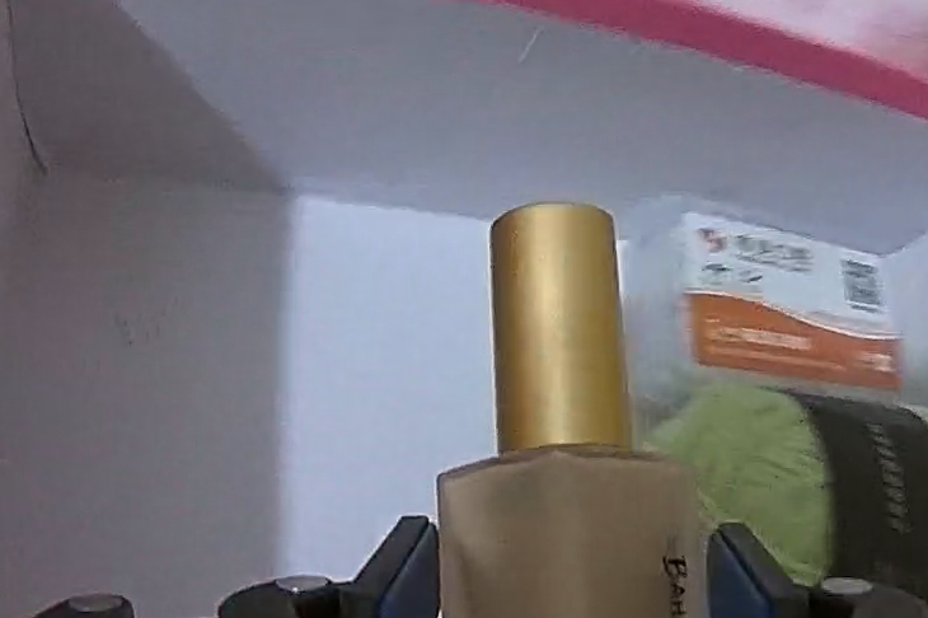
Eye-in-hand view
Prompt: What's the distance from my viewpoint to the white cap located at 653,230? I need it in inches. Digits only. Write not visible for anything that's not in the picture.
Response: not visible

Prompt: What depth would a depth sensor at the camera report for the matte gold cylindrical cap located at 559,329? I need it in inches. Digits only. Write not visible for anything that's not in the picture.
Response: 6

